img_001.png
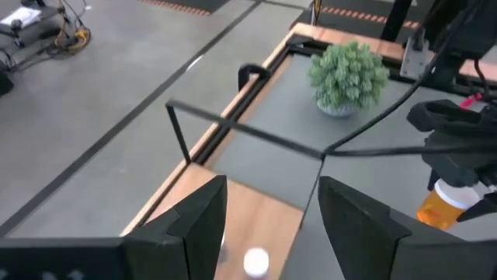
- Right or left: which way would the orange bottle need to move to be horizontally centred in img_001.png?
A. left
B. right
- A
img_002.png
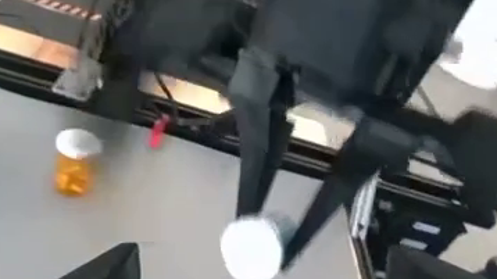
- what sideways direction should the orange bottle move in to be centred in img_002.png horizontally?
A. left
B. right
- B
